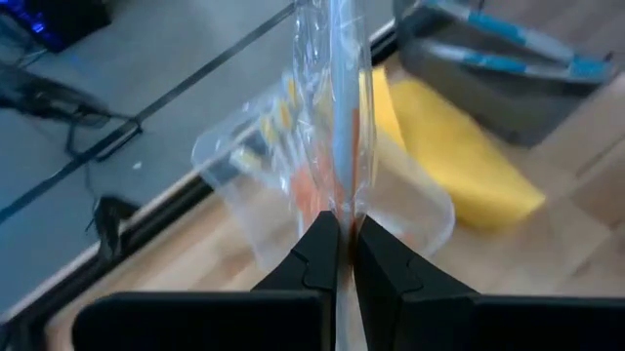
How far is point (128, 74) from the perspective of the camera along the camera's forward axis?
6.497ft

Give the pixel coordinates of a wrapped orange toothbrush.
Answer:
(336, 146)

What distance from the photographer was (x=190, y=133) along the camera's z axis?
1628 mm

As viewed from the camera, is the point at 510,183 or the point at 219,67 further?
the point at 219,67

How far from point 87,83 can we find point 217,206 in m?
2.276

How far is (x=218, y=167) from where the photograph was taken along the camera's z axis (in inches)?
11.50

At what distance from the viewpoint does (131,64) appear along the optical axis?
2013mm

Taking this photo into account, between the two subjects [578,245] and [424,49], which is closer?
[578,245]

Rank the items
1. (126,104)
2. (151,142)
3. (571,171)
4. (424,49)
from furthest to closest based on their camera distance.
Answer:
(126,104)
(151,142)
(424,49)
(571,171)

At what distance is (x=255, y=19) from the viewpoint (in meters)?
1.925

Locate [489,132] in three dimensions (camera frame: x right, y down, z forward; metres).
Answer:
(0.175, -0.046, 0.314)

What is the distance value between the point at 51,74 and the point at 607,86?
2912 millimetres

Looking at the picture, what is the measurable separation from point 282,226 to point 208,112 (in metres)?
1.508

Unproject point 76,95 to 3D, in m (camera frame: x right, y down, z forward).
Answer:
(-1.157, -0.404, 1.521)

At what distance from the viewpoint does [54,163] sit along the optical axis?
5.839ft

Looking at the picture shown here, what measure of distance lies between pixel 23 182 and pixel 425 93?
227.2cm

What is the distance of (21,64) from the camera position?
2338mm

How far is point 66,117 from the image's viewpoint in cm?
148.9
